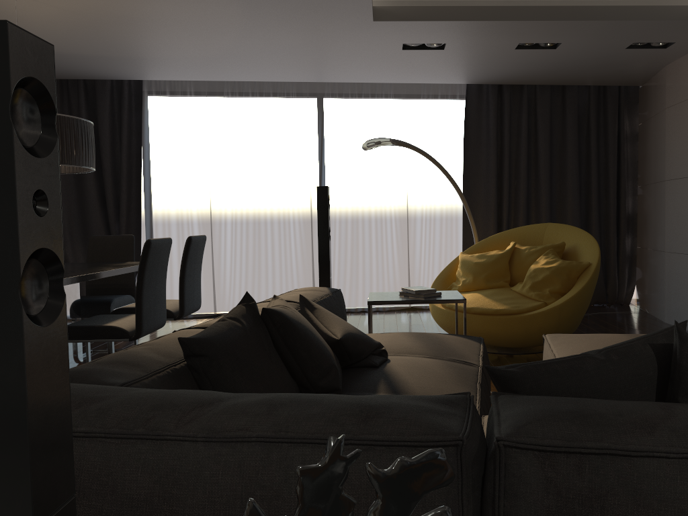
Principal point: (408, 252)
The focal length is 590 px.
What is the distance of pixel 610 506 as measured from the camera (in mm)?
940

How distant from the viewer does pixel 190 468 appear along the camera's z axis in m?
1.04

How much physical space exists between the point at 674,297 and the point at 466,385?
406 cm

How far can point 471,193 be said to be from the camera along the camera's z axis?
6.57 metres

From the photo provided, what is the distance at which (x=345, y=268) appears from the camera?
673cm

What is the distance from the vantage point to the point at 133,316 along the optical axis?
3596mm

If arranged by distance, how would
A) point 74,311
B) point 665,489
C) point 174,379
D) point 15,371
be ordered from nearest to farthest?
point 15,371 < point 665,489 < point 174,379 < point 74,311

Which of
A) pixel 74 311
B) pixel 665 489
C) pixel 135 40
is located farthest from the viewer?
pixel 135 40

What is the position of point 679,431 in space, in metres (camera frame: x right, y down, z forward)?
(0.45, 0.30, 0.99)

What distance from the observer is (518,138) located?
662 centimetres

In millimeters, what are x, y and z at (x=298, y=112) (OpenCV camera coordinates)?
(-1234, -1563, 6617)

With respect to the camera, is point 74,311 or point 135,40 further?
point 135,40

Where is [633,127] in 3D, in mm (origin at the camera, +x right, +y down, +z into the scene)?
(2565, -1427, 6757)

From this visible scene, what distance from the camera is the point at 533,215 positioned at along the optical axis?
6756mm

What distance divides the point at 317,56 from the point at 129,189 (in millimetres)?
2627

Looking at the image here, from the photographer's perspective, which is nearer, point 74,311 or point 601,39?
point 74,311

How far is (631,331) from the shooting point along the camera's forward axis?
5403mm

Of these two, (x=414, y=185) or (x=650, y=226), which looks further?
(x=414, y=185)

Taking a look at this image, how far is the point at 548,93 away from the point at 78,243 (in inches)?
209

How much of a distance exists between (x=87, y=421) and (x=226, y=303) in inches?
224

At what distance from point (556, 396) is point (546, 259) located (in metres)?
3.61

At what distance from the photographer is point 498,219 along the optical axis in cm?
671

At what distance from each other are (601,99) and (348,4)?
379 centimetres
